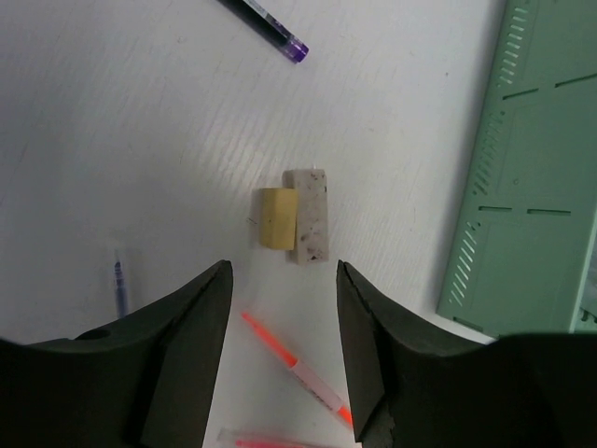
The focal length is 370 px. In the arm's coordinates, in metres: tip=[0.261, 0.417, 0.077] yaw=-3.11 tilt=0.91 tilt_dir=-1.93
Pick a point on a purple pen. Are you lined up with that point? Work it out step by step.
Purple pen: pixel (272, 28)
Spot straight below the gripper: (239, 251)
Gap right in the image ≈ 0.016 m
Gap up in the image ≈ 0.121 m
Image right, in the arm's axes = (cos(yaw), sin(yaw)) = (cos(-3.11), sin(-3.11)) = (-1.000, -0.032)
Image up, in the arm's axes = (-sin(yaw), cos(yaw)) = (0.032, -1.000)
Move = gap right × image right + gap up × image up = 0.016 × (-1.000, -0.032) + 0.121 × (0.032, -1.000) = (-0.012, -0.122) m
Target = tip + move = (0.261, 0.417) + (-0.012, -0.122) = (0.249, 0.295) m
Length of the move = √((-0.012)² + (-0.122)²) = 0.123 m
Lined up (within 0.02 m)? 0.123 ≥ 0.02, so no
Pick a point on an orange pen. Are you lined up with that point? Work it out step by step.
Orange pen: pixel (303, 373)
Spot straight below the gripper: (239, 251)
Gap right in the image ≈ 0.041 m
Gap up in the image ≈ -0.077 m
Image right, in the arm's axes = (cos(yaw), sin(yaw)) = (cos(-3.11), sin(-3.11)) = (-1.000, -0.032)
Image up, in the arm's axes = (-sin(yaw), cos(yaw)) = (0.032, -1.000)
Move = gap right × image right + gap up × image up = 0.041 × (-1.000, -0.032) + (-0.077) × (0.032, -1.000) = (-0.043, 0.076) m
Target = tip + move = (0.261, 0.417) + (-0.043, 0.076) = (0.218, 0.493) m
Length of the move = √((-0.043)² + 0.076²) = 0.087 m
Lined up (within 0.02 m)? 0.087 ≥ 0.02, so no
